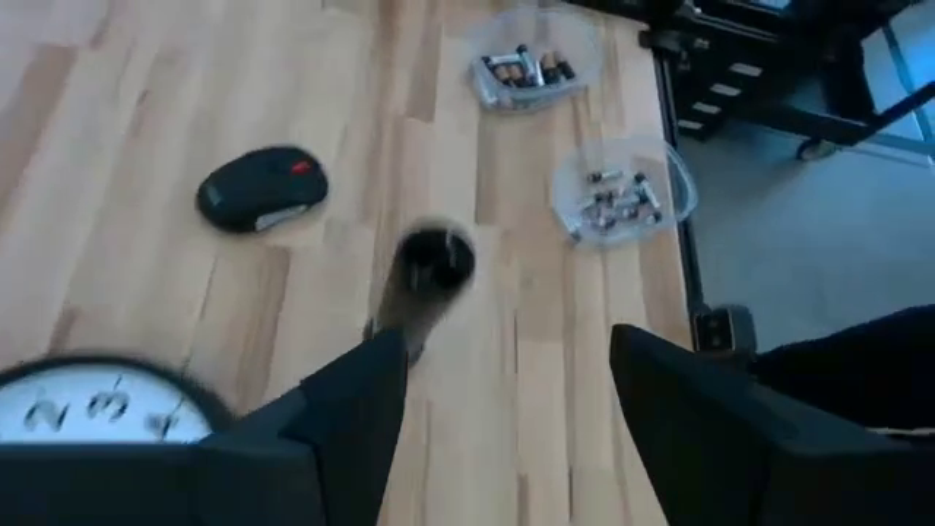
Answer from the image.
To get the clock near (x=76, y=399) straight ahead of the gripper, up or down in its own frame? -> Down.
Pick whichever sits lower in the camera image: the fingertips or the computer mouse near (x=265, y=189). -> The fingertips.
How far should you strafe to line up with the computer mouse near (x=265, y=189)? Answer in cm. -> Left 18.4 cm.
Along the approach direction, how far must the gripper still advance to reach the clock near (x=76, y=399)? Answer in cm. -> About 17.0 cm.
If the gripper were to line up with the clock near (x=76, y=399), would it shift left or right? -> Left.
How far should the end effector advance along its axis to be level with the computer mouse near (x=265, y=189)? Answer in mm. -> About 298 mm.
